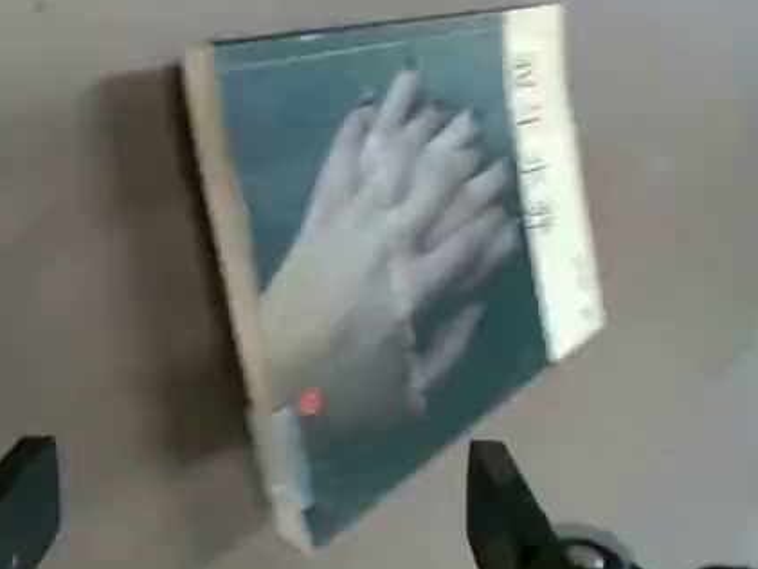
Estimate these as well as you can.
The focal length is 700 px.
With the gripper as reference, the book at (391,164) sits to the right.
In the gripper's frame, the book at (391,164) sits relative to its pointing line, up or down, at 5.9cm up.
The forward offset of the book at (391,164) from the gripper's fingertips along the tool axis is 10.5cm.
